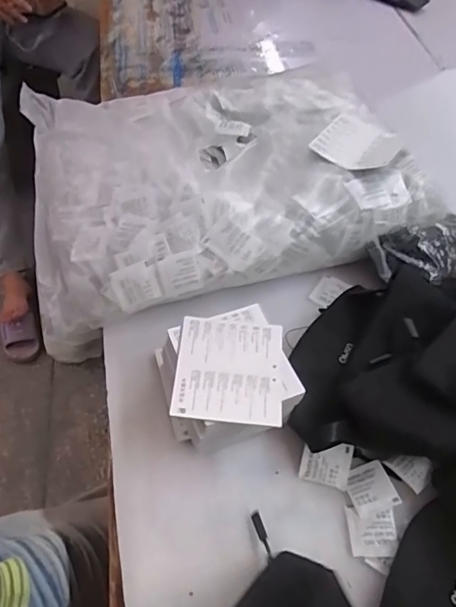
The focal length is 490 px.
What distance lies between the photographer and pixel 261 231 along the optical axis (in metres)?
0.511

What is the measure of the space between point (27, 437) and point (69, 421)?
12.2cm

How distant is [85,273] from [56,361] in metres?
0.968

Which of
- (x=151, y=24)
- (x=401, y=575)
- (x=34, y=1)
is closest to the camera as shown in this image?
(x=401, y=575)

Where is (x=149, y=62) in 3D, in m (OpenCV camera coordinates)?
(-0.142, -0.430, 0.890)

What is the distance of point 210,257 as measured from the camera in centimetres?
50.2

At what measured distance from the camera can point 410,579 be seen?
37.3cm

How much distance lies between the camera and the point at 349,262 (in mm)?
578

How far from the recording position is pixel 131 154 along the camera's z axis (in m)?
0.553

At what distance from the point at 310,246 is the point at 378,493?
0.254 m

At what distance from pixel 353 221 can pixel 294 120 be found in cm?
17.6

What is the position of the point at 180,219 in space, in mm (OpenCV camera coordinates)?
(-49, -85, 503)

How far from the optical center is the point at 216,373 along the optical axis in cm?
41.7

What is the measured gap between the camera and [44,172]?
1.907ft

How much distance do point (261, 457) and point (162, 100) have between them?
0.476 metres

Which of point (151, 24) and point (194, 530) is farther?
point (151, 24)

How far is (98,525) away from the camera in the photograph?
487mm

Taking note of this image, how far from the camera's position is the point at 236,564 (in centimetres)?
38.6

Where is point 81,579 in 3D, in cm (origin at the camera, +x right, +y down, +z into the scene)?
(-13.4, 25.4, 43.1)

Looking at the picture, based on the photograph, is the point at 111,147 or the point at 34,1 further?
the point at 34,1

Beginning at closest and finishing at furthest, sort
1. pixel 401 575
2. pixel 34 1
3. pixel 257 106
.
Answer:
pixel 401 575, pixel 257 106, pixel 34 1

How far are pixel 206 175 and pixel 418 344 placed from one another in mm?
275
